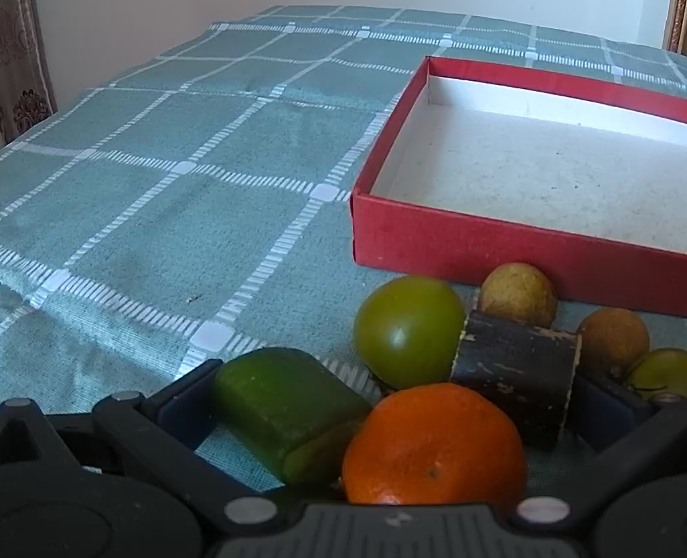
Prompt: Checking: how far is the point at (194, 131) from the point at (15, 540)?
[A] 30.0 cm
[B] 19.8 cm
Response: A

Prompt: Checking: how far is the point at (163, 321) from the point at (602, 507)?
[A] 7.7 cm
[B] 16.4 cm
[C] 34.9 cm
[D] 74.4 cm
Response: B

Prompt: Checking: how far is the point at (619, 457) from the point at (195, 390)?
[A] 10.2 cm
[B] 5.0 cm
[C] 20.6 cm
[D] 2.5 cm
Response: A

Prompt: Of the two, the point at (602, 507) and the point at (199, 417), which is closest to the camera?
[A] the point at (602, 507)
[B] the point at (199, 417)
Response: A

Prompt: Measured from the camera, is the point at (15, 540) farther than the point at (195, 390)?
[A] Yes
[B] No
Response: B

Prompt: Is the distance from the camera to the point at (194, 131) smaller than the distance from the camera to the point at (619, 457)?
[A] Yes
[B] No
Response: B

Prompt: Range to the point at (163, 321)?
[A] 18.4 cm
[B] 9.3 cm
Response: A

